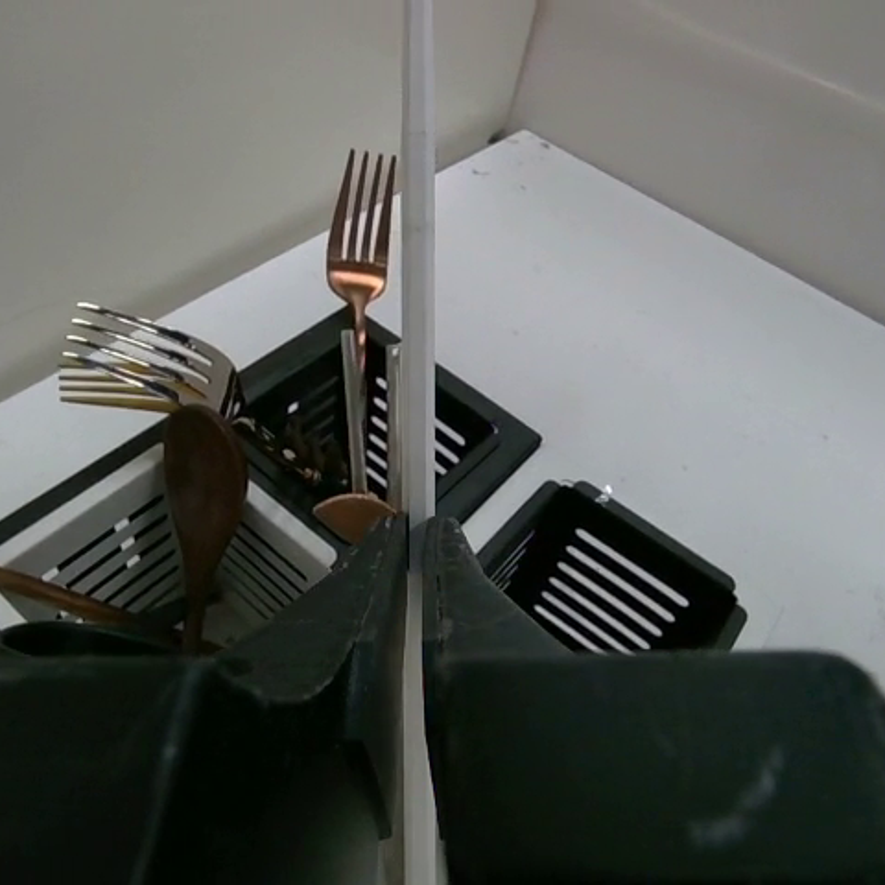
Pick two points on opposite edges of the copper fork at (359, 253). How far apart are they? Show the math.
True span ~ 2.5 cm
Opposite edges: (326, 251), (387, 256)
Span in the image = sqrt((387 - 326)**2 + (256 - 251)**2) = 61 px
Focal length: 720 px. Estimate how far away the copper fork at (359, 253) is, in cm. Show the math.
Distance = focal length * true span / span in the image = 720 * 2.5 / 61 = 29.5 cm
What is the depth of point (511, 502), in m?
0.266
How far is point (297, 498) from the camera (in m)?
0.248
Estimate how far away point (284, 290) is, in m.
0.508
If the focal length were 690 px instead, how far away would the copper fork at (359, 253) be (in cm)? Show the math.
Distance = focal length * true span / span in the image = 690 * 2.5 / 61 = 28.3 cm
